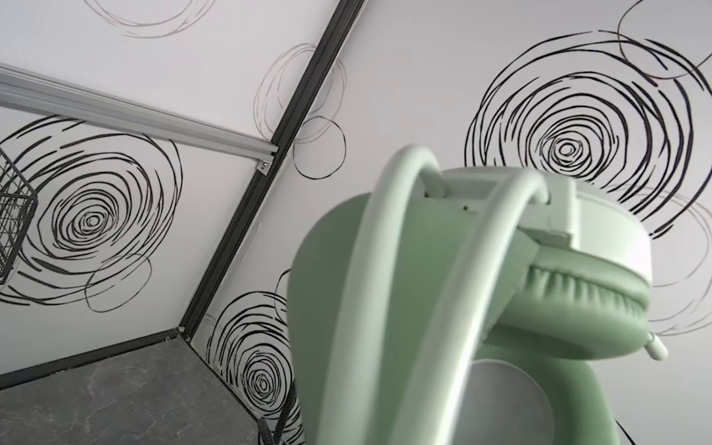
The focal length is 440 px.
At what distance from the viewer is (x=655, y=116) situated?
2.107ft

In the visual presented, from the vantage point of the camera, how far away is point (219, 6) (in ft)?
1.987

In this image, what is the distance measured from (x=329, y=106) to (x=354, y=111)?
0.055 metres

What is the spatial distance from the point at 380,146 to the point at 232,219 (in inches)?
13.36

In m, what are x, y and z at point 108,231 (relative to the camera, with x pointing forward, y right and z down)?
(0.668, -0.391, 0.013)

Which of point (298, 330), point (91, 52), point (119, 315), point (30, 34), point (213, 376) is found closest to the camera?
point (298, 330)

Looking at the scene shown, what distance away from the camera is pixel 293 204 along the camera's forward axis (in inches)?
34.51

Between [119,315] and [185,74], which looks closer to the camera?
[185,74]

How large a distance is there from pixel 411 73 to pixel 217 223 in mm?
458

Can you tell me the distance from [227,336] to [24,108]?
0.587m

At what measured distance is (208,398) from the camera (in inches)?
31.84

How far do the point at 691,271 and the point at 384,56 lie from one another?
554 mm

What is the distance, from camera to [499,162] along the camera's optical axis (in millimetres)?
722

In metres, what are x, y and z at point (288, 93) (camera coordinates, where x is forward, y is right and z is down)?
(0.837, -0.133, -0.231)

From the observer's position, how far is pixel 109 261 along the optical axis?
0.702 m

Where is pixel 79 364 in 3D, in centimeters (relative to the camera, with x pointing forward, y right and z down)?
(72.5, -47.5, 22.7)

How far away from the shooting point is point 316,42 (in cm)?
82.1

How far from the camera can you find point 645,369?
64.2cm

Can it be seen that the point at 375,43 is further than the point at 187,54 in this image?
Yes

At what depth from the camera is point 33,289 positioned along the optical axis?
61.3 cm

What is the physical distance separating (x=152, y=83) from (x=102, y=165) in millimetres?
131

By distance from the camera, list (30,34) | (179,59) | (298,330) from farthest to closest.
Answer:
1. (179,59)
2. (30,34)
3. (298,330)

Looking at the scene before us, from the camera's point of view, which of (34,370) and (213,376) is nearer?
(34,370)
